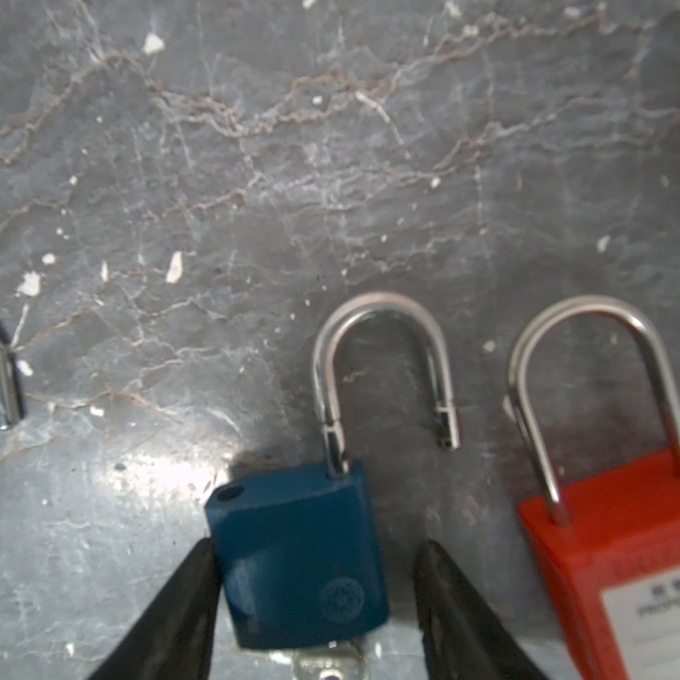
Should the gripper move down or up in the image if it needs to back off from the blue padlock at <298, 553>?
down
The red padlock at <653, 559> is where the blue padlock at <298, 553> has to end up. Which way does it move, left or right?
right
